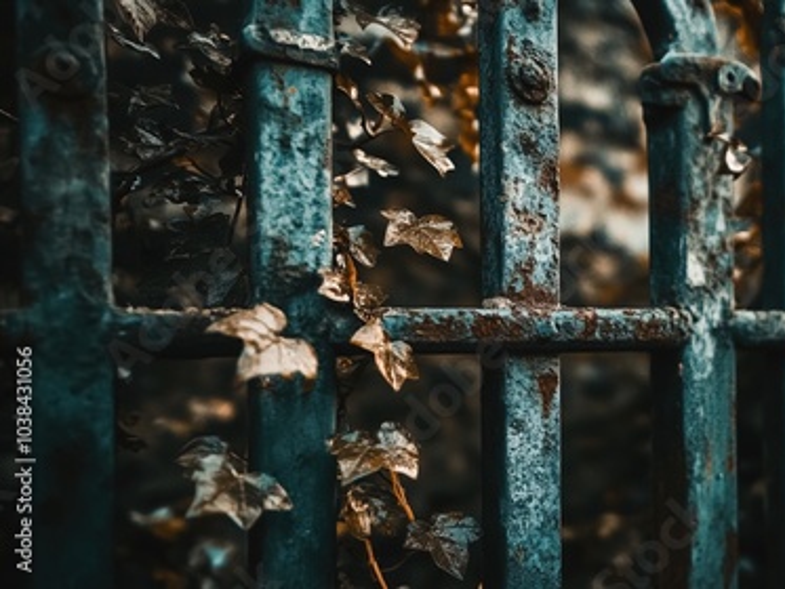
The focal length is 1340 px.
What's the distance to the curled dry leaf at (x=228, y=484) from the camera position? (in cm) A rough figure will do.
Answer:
From the viewpoint of this photo, the curled dry leaf at (x=228, y=484) is 58 centimeters away.
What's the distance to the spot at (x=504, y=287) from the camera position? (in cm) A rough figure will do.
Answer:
From the viewpoint of this photo, the spot at (x=504, y=287) is 66 centimeters away.
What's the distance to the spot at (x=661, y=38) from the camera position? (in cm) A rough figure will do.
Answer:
From the viewpoint of this photo, the spot at (x=661, y=38) is 73 centimeters away.
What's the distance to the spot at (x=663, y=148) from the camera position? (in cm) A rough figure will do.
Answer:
From the viewpoint of this photo, the spot at (x=663, y=148) is 73 centimeters away.
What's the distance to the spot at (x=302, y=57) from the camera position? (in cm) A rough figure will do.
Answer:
From the viewpoint of this photo, the spot at (x=302, y=57) is 62 centimeters away.
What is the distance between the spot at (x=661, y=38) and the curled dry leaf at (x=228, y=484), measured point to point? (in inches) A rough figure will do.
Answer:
The curled dry leaf at (x=228, y=484) lies at a distance from the spot at (x=661, y=38) of about 13 inches.
